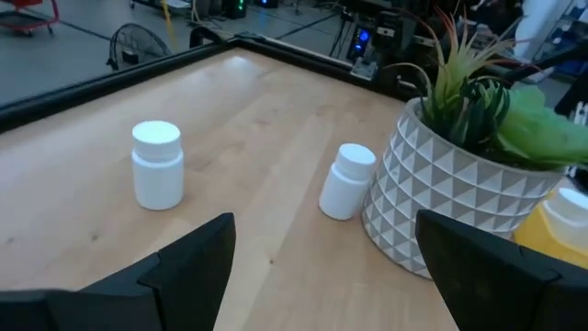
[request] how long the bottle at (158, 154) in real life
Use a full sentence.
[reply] Taking its longest dimension, the bottle at (158, 154) measures about 78mm.
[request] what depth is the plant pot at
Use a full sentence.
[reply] The distance between the lens and the plant pot is 226mm.
